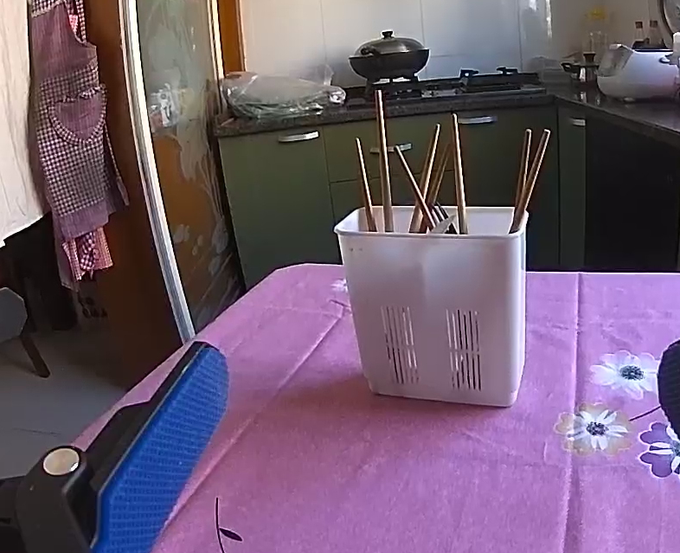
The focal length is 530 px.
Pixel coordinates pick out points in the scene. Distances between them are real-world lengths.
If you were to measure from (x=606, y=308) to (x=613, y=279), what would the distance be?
0.252 ft

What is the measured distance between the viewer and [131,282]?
1552mm

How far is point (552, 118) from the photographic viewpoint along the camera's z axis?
5.827 feet

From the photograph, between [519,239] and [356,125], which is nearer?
[519,239]

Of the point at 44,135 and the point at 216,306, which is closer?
the point at 44,135

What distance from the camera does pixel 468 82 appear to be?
195.3 cm

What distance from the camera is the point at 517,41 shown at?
215.9 cm

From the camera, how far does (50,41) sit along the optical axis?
3.973 feet

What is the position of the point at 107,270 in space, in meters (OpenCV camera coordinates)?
(-0.732, 0.001, 1.564)

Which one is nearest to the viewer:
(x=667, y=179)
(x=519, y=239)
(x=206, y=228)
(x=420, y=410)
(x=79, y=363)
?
(x=519, y=239)

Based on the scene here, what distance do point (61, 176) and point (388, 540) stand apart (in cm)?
133.7

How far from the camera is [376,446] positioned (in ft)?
1.334

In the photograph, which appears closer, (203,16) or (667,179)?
(667,179)

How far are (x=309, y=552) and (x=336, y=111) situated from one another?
5.587ft

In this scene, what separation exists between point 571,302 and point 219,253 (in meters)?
1.562

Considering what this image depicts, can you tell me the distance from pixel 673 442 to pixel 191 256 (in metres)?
1.544

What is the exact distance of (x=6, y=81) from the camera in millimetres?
1137

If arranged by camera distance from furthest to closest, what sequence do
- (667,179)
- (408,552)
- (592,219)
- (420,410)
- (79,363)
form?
1. (79,363)
2. (592,219)
3. (667,179)
4. (420,410)
5. (408,552)

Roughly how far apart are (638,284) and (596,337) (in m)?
0.131

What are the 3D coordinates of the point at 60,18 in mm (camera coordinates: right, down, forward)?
(-808, -658, 1201)

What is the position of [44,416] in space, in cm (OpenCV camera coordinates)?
(-107.6, 52.8, 166.7)

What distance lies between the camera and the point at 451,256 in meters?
0.373

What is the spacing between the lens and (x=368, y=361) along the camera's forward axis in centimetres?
45.4
